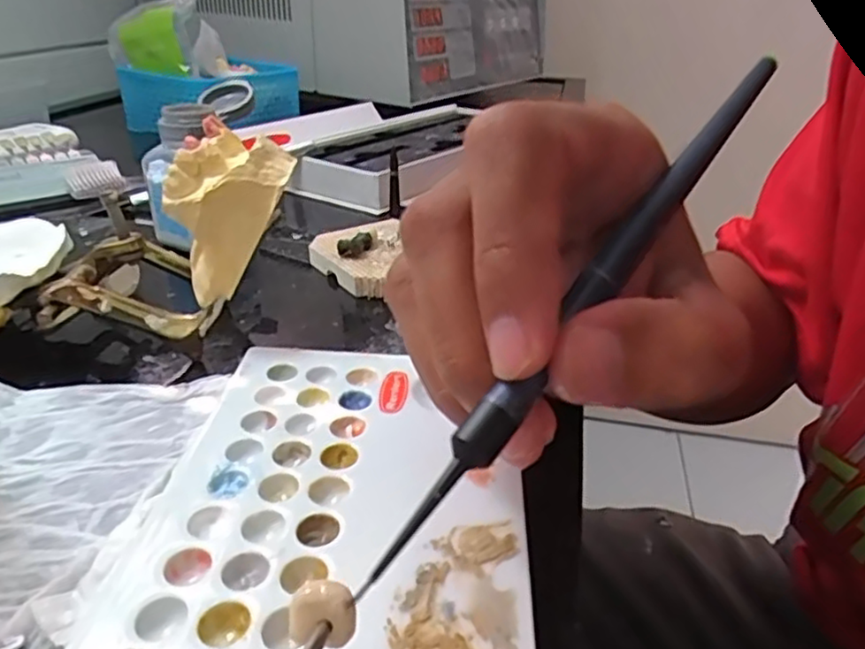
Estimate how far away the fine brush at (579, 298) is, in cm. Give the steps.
Edge pixels: (776, 62), (354, 599)
Physical span parallel to the image plane ≈ 14.2 cm
Span in pixels = √((776 - 354)² + (599 - 62)²) = 683 px
Focal length ≈ 660 px
Depth = focal length · physical span / span in pixels = 660 · 14.2 / 683 = 13.7 cm
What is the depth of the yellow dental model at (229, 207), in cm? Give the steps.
Edge pixels: (276, 144), (201, 307)
Physical span parallel to the image plane ≈ 6.5 cm
Span in pixels = √((276 - 201)² + (307 - 144)²) = 179 px
Depth = focal length · physical span / span in pixels = 660 · 6.5 / 179 = 24.0 cm
